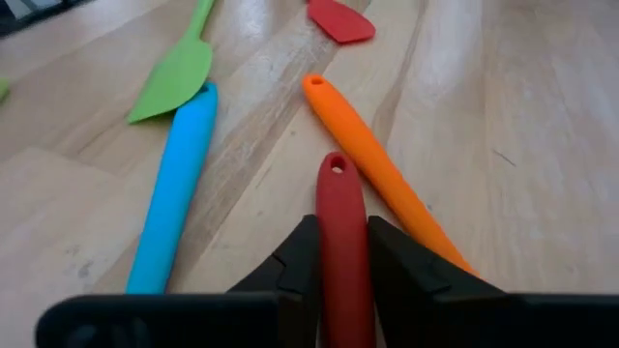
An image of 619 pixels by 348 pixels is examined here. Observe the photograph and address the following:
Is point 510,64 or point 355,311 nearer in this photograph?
point 355,311

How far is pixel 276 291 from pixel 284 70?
0.13 meters

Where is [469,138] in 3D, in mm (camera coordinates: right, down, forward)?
(68, -16, 134)

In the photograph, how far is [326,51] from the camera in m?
0.17

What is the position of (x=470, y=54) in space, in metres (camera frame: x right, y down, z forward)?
(0.092, -0.070, 0.179)

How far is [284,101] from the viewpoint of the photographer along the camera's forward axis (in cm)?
13.8

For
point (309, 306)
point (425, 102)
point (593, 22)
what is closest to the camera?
point (309, 306)

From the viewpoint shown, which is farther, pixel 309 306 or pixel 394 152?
pixel 394 152

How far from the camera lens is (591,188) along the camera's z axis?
119 millimetres

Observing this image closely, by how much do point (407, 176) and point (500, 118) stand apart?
0.218ft

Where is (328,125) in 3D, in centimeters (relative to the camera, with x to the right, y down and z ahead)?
(0.7, -2.0, 12.3)

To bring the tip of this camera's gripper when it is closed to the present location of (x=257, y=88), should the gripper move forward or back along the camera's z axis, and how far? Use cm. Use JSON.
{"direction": "forward", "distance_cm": 3.3}

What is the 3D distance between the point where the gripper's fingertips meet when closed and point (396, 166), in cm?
3.1

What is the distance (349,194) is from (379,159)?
0.02m

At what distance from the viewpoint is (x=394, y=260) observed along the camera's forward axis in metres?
0.07

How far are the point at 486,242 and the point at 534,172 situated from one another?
0.04 meters

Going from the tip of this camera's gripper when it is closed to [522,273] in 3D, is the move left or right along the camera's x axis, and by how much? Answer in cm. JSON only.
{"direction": "right", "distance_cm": 5.5}

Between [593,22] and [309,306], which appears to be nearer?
[309,306]

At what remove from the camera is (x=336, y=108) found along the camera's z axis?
0.397 feet

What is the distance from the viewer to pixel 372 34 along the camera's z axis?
0.18 m

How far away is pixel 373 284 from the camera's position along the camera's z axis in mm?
89

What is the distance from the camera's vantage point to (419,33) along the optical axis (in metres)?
0.19

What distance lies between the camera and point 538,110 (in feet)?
0.49

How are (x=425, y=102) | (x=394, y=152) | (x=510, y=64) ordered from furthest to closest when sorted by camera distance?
(x=510, y=64), (x=425, y=102), (x=394, y=152)

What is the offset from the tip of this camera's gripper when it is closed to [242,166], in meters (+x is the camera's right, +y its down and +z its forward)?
(-0.036, -0.022, 0.004)

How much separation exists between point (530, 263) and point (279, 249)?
81mm

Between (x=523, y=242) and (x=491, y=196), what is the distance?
0.75 inches
